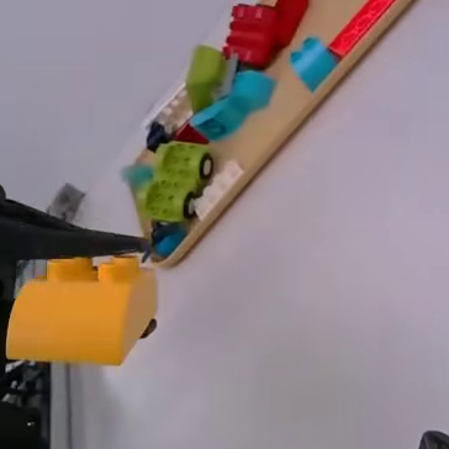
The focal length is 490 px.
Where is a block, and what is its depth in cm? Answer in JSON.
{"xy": [315, 62], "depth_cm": 42.9}
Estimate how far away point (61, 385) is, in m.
0.54
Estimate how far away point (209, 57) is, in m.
0.54
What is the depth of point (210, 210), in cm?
47.8
